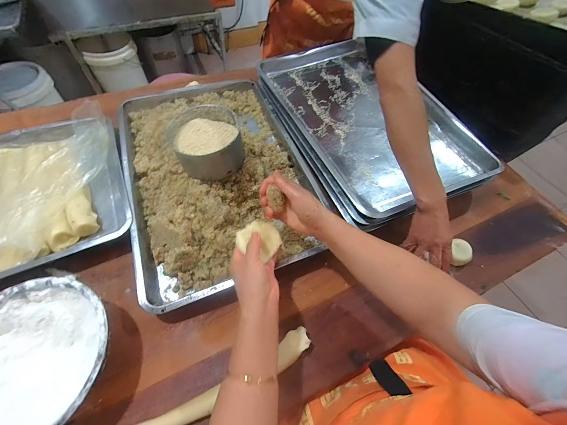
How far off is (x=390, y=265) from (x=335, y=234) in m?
0.091

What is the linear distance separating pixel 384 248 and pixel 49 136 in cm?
82.8

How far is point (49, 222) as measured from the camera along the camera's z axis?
50.1 centimetres

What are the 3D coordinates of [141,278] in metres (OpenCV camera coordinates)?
(-0.253, 0.118, 0.449)

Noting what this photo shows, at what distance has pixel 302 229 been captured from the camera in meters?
0.432

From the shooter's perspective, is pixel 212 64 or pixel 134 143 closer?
pixel 134 143

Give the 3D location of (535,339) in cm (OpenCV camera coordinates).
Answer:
(23.1, 11.6, 23.1)

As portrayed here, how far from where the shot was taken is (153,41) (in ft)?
5.521

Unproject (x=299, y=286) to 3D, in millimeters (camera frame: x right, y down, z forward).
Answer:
(32, 146, 493)

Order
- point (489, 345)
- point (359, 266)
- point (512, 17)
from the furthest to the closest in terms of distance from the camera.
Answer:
point (512, 17), point (359, 266), point (489, 345)

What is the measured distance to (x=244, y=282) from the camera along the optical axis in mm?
346

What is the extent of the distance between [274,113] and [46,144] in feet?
1.876

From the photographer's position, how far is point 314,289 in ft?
1.616

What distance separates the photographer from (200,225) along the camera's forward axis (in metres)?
0.486

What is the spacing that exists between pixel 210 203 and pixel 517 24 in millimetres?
838

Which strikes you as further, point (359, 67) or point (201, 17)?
point (201, 17)

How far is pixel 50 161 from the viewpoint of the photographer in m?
0.516

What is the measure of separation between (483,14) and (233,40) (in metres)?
1.963

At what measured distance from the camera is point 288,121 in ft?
2.089

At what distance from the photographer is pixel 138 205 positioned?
0.538 metres

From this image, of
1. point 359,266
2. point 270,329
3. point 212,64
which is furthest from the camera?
point 212,64

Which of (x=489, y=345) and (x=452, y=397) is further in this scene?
(x=489, y=345)

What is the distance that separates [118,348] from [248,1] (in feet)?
8.040
